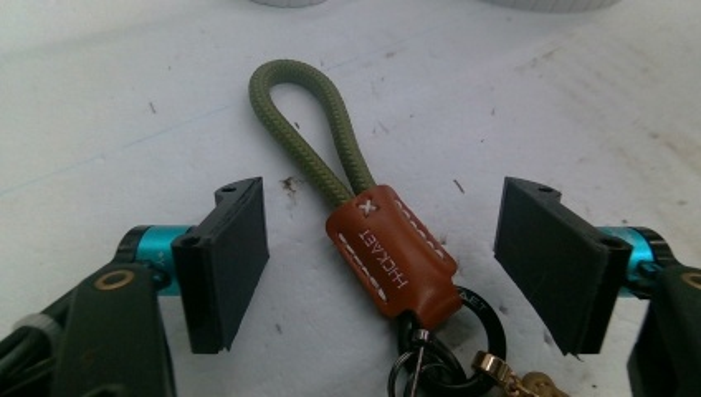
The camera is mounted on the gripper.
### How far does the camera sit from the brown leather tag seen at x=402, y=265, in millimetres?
Roughly 94 millimetres

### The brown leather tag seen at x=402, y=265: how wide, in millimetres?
Roughly 23 millimetres

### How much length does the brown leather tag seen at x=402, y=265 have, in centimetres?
Roughly 4.0 centimetres

